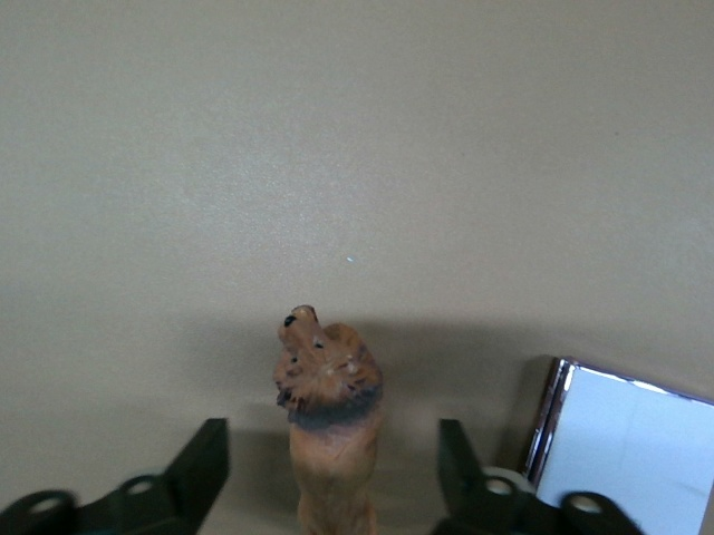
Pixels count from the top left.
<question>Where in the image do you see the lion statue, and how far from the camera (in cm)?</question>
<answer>x=329, y=416, 12.4 cm</answer>
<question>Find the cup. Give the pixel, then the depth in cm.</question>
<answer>No cup visible.</answer>
